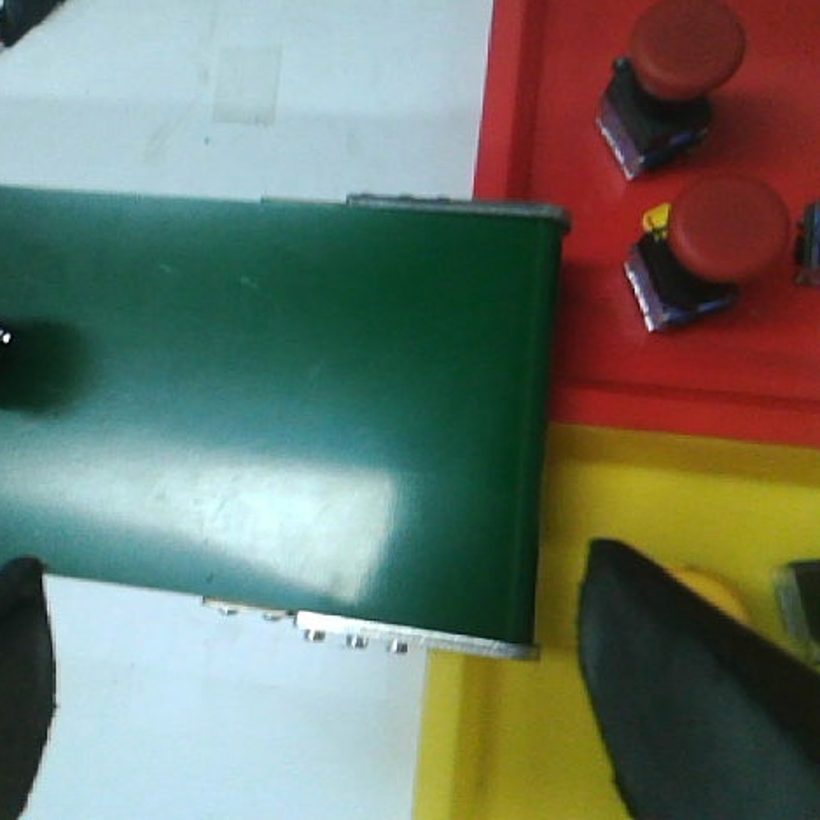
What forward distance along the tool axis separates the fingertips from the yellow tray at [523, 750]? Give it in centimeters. 16.6 centimeters
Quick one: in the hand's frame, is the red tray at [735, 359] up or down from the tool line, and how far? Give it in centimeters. 4.3 centimeters down
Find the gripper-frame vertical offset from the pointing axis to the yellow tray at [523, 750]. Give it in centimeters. 18.1 centimeters down
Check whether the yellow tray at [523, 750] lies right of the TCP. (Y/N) Y
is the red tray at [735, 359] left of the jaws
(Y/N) N
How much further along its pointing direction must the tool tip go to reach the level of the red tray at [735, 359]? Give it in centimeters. 23.2 centimeters
